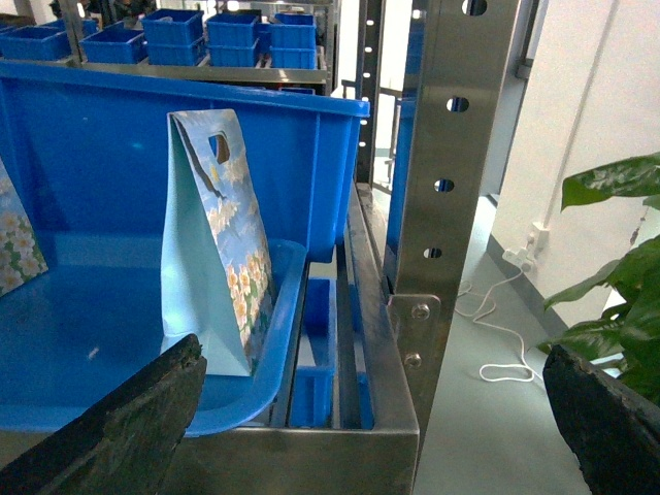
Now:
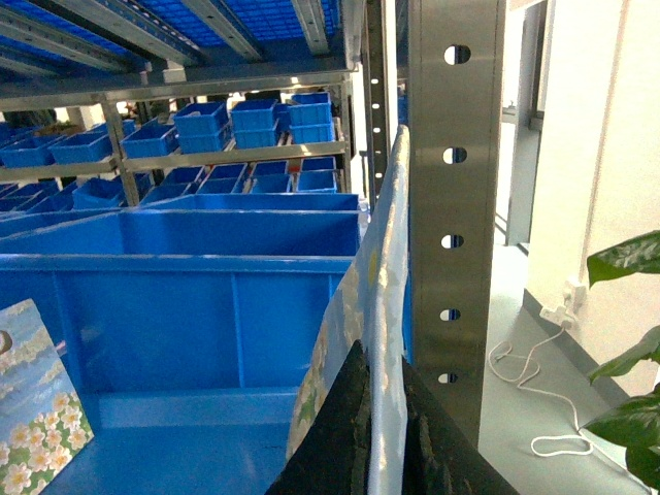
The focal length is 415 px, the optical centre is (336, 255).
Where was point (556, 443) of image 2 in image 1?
[502, 371]
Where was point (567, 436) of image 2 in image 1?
[513, 365]
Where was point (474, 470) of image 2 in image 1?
on the gripper
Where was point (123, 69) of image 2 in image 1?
out of view
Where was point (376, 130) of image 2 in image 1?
[368, 23]
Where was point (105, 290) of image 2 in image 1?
[64, 108]
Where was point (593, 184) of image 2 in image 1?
[572, 126]
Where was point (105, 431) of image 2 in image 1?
[59, 267]
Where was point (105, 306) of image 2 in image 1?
[63, 129]
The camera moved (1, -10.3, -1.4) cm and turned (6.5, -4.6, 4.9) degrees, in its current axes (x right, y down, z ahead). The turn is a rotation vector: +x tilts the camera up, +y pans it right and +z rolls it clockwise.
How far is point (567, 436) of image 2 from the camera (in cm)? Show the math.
Same point in image 1: (513, 365)
Lens distortion: small
Without the rotation = (513, 365) rotated by (-6.5, 4.6, -4.9) degrees = (573, 404)
Disparity in y = 404 - 436 = -32 px
Pixels from centre = 404 - 255 = 149 px
Depth = (focal length * move down - pixels from centre * move ahead) / disparity = (415 * (-10.3) - 149 * (-1.4)) / (-32) = (-4274.5 - (-208.6)) / (-32) = -4065.9 / (-32) = 127.1 cm
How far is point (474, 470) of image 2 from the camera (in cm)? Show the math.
Same point in image 1: it moves with the camera, so can't triangulate
Depth ~ 6.2 cm
